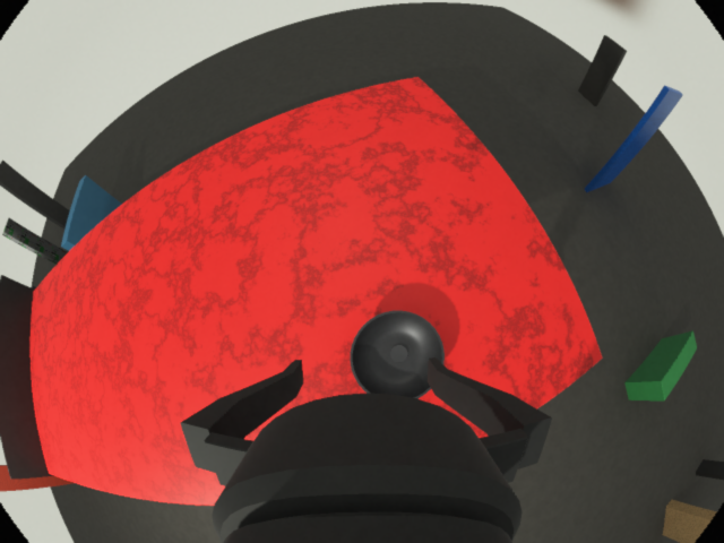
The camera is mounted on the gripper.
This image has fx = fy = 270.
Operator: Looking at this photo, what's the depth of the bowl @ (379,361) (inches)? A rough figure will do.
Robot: 13 in
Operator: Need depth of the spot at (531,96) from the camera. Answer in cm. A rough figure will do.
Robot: 167 cm
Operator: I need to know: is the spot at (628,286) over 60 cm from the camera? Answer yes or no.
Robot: yes
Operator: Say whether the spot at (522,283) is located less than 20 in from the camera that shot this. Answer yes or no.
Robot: yes
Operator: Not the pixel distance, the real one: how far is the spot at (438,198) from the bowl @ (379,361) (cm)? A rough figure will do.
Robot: 26 cm
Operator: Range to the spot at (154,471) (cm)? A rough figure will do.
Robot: 28 cm
